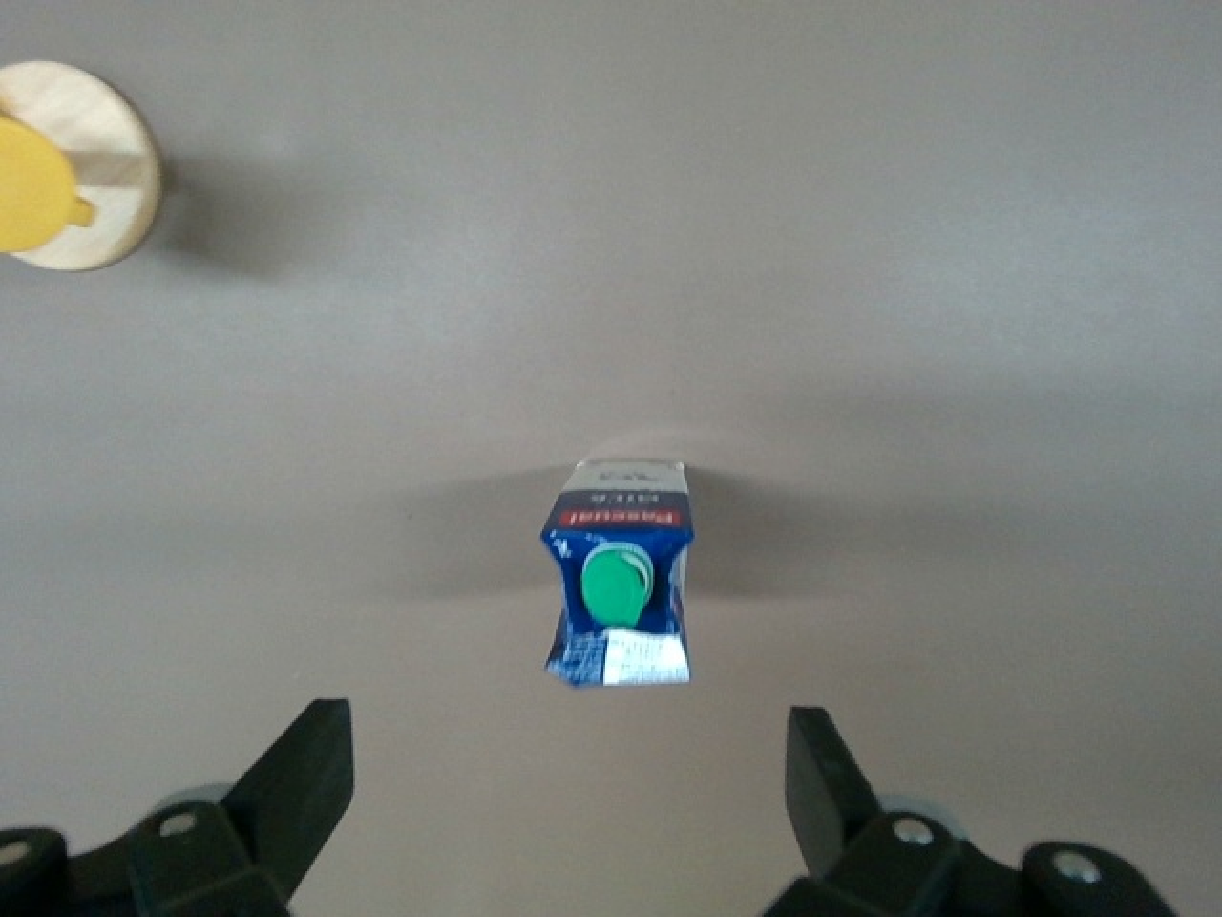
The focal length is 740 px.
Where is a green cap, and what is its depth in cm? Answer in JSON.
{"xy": [617, 574], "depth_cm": 32.8}
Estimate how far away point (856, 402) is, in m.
0.512
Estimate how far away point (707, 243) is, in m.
0.495
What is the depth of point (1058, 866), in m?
0.096
